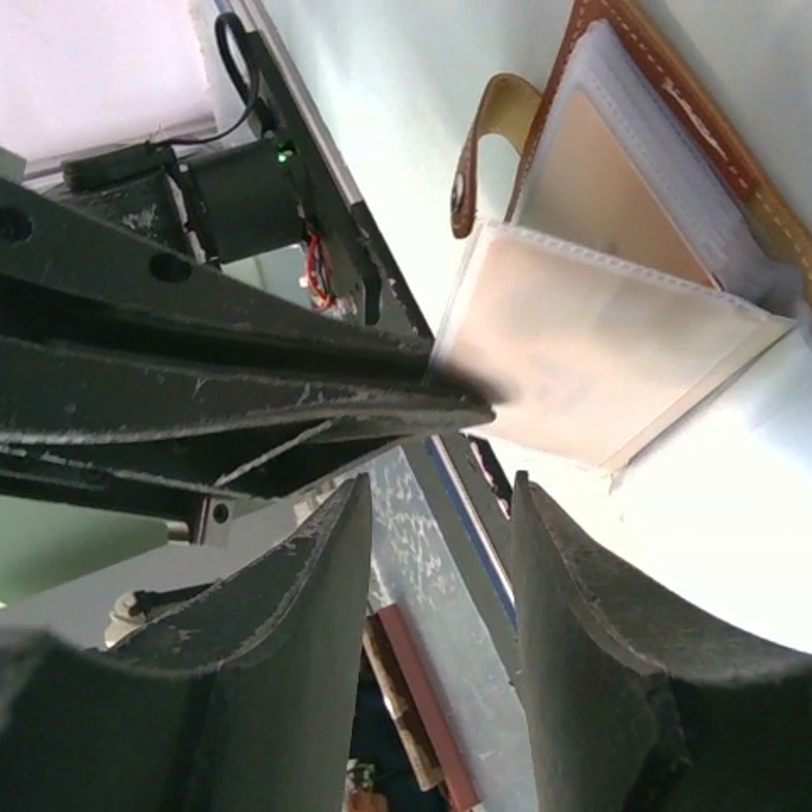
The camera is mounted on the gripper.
forward reach from the fingertips to the card holder near x=513, y=110: 9.6 centimeters
the card holder near x=513, y=110 L-R distance from jaws: Right 1.9 centimeters
